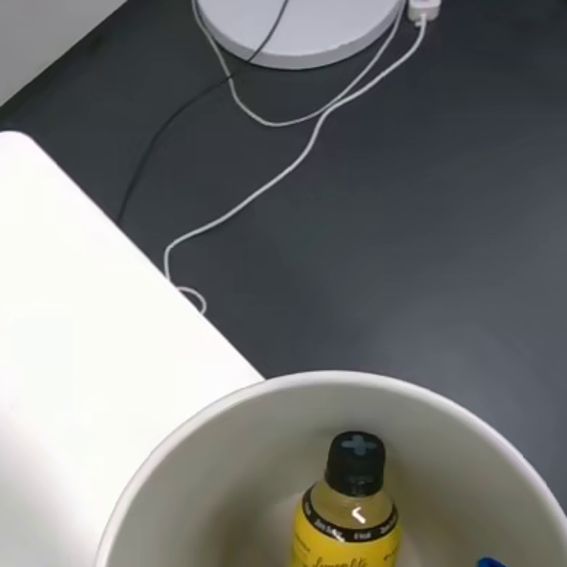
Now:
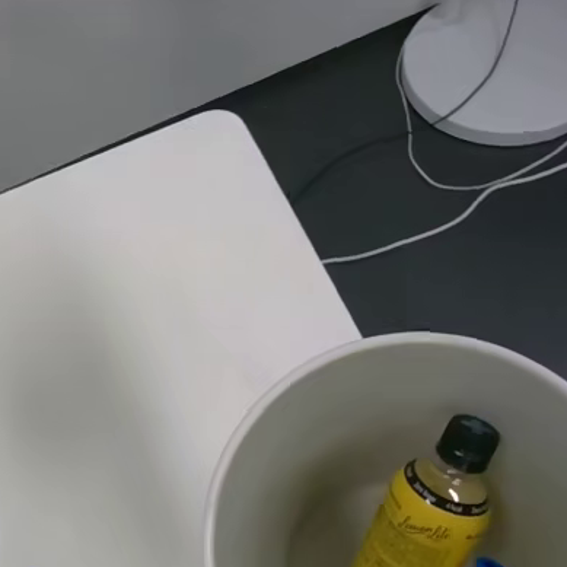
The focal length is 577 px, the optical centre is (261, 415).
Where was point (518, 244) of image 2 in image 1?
[367, 162]
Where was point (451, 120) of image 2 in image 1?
[265, 51]
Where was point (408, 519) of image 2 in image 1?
[321, 560]
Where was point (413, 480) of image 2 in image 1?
[313, 518]
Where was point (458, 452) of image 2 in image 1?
[349, 479]
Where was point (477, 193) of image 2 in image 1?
[313, 121]
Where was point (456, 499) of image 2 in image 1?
[363, 523]
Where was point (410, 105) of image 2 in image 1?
[220, 46]
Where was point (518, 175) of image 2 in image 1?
[347, 92]
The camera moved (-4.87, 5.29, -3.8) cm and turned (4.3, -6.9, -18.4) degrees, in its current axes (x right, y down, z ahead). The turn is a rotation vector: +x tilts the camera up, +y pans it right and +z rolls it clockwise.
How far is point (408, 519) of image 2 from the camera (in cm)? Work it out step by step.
In image 1: (321, 560)
Lens distortion: small
With the camera's turn undone = (321, 560) rotated by (-4.3, 6.9, 18.4) degrees = (335, 632)
Shift in y = 632 - 519 = 113 px
Pixels from centre = 632 - 415 = 217 px
Depth = (focal length * move down - pixels from centre * move ahead) / shift = (577 * 5.29 - 217 * (-3.8)) / 113 = (3052.33 - (-824.6)) / 113 = 3876.93 / 113 = 34.3 cm
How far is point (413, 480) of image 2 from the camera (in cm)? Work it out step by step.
In image 1: (313, 518)
Lens distortion: small
With the camera's turn undone = (313, 518) rotated by (-4.3, 6.9, 18.4) degrees = (341, 587)
Shift in y = 587 - 480 = 107 px
Pixels from centre = 587 - 415 = 172 px
Depth = (focal length * move down - pixels from centre * move ahead) / shift = (577 * 5.29 - 172 * (-3.8)) / 107 = (3052.33 - (-653.6)) / 107 = 3705.93 / 107 = 34.6 cm
